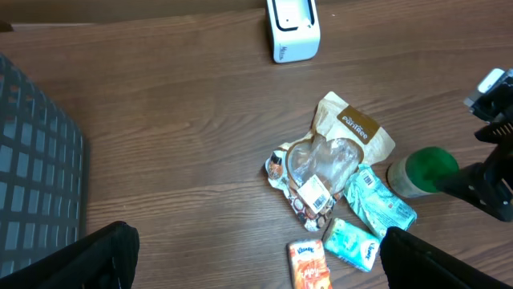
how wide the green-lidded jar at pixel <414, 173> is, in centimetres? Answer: Somewhere near 6.1 cm.
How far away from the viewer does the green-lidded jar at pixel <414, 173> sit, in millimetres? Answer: The depth is 380 mm.
